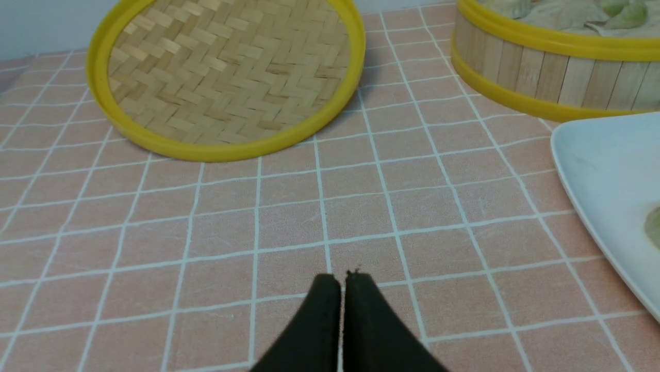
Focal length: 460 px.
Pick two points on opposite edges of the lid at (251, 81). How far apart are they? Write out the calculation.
Real span: about 24.0 cm
Endpoints: (87, 81), (359, 81)
Apparent span = 359 - 87 = 272 px
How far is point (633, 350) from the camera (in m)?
0.241
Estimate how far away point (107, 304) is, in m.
0.291
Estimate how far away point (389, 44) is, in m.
0.525
